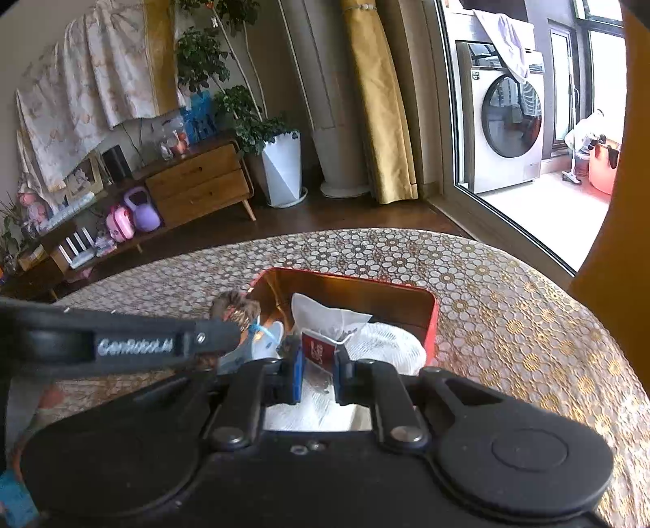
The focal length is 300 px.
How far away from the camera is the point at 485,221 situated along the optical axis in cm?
109.1

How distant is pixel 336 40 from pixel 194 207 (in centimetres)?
108.6

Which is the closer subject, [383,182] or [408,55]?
[408,55]

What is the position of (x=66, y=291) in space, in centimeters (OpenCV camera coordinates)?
(-165.1, 9.4, 146.2)

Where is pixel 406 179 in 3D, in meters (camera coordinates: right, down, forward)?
(0.412, -0.465, 1.347)

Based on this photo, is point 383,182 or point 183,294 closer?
point 183,294

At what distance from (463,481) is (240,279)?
1.340 feet

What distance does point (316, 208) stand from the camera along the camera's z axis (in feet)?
5.144

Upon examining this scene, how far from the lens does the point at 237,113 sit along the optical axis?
134.9 centimetres

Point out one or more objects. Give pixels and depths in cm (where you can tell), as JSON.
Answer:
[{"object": "red label", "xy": [319, 345]}, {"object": "washing machine", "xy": [503, 118], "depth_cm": 115.6}, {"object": "white planter", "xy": [282, 171], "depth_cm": 149.9}, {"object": "wooden drawer cabinet", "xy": [199, 178], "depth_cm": 137.4}, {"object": "white mesh cloth", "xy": [385, 345]}, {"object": "scrunchie", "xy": [235, 304]}]

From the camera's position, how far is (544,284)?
290 millimetres

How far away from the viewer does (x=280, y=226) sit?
149.7cm

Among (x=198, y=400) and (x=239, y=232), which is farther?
(x=239, y=232)

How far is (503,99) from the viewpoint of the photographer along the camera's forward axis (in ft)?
3.574

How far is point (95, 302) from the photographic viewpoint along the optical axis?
1.564 feet

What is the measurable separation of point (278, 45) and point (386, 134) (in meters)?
0.737

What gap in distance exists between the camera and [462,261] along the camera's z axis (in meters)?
0.353

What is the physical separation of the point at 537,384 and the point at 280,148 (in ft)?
4.771
